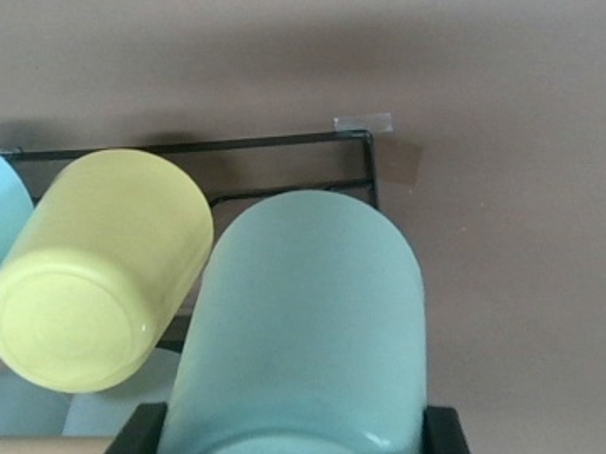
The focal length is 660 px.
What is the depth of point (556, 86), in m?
0.334
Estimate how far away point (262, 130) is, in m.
0.356
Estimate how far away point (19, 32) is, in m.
0.349
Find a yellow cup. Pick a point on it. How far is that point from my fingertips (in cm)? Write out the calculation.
Where the fingertips would meet: at (300, 437), depth ~ 16.4 cm
Yellow cup: at (93, 281), depth ~ 21.4 cm
Ahead = object depth - fingertip depth = 21.4 - 16.4 = 5.0 cm
Right of the fingertips ~ -7.1 cm
Down from the fingertips ~ -3.3 cm
Straight-line distance = sqrt(ahead**2 + right**2 + down**2) = sqrt(5.0**2 + (-7.1)**2 + (-3.3)**2) = 9.3 cm
